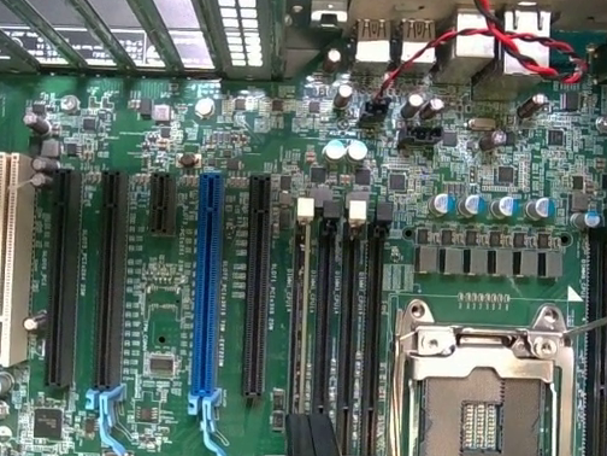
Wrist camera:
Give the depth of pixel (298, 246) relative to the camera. 7.9 inches.
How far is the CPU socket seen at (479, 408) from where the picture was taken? 7.8 inches.
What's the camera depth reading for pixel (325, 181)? 8.1 inches.
